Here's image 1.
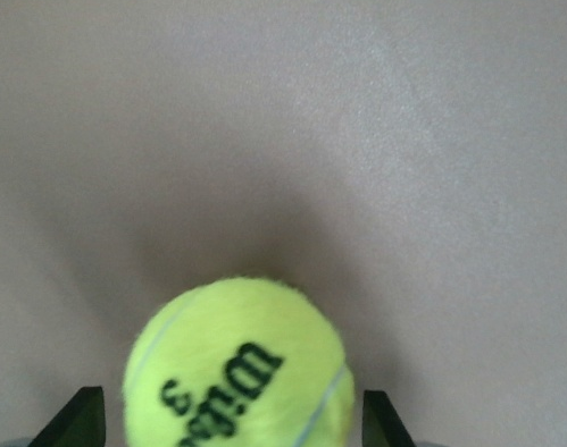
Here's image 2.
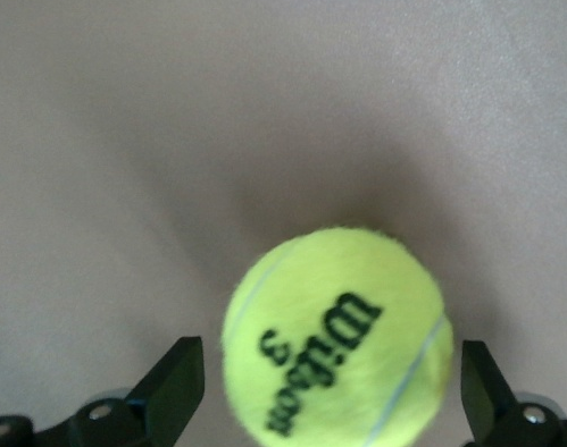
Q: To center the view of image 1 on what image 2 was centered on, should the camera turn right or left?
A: Left
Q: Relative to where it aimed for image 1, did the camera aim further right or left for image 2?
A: Left
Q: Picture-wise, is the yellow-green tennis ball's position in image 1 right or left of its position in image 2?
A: Left
